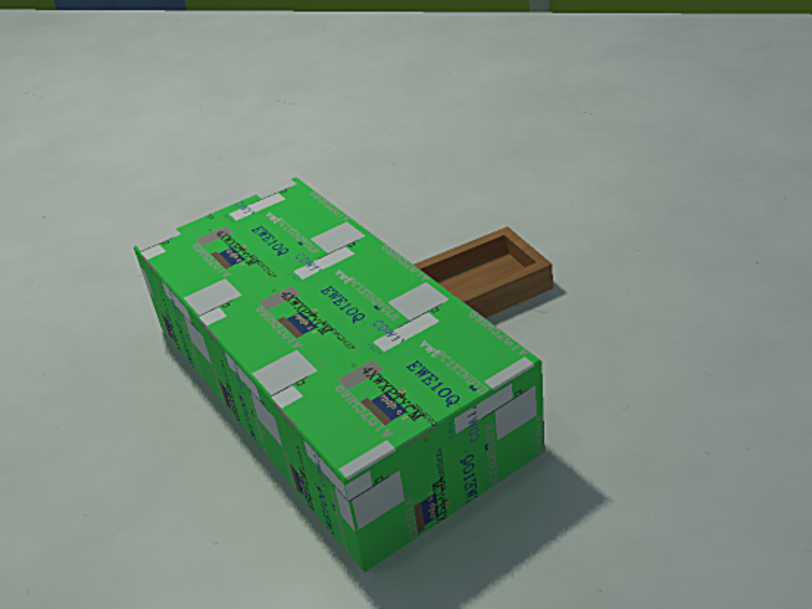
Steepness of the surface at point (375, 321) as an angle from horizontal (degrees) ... 0
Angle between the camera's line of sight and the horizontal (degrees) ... 38
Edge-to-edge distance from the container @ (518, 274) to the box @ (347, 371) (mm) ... 12
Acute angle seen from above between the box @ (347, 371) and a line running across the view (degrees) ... 55
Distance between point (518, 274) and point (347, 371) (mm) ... 149
